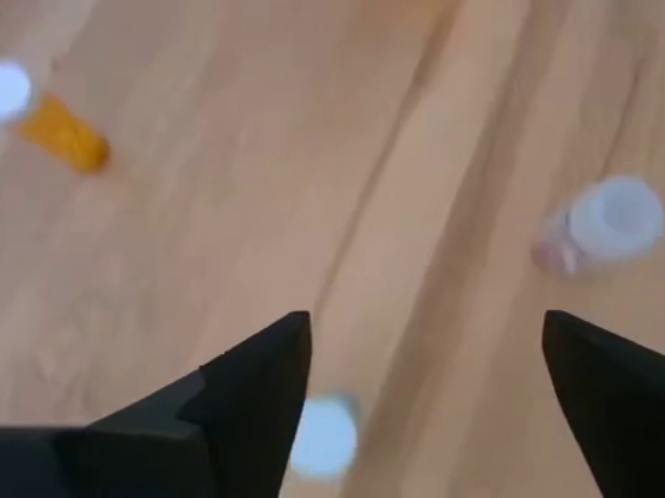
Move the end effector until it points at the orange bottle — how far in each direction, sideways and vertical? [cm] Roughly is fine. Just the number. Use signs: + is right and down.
-16, -5

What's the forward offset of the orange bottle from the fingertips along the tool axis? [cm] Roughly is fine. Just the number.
10

